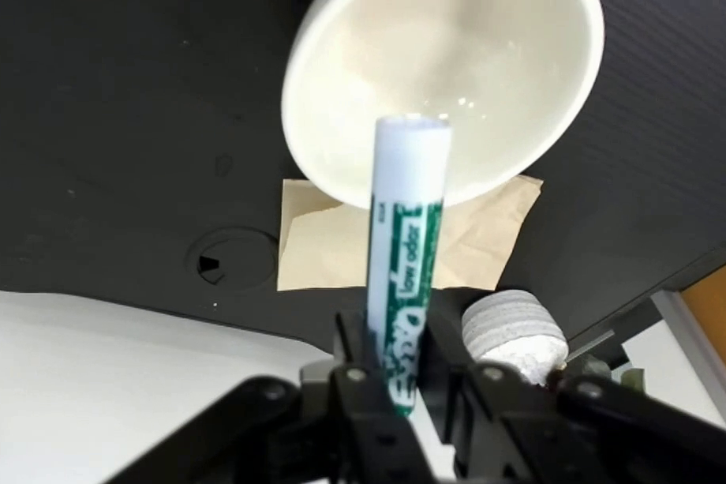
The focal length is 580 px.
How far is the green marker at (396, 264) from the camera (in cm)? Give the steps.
Actual size ≈ 1.6 cm
Edges: (367, 261), (433, 269)
Apparent size = √((433 − 367)² + (269 − 261)²) = 66 px
Distance = focal length × actual size ÷ apparent size = 580 × 1.6 ÷ 66 = 14.1 cm
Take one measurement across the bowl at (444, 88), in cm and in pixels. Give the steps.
Actual size ≈ 13.3 cm
Edges: (281, 104), (583, 104)
Apparent size = 583 − 281 = 302 px
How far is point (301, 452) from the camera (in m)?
0.121
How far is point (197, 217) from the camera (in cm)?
37.8
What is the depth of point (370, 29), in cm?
27.7
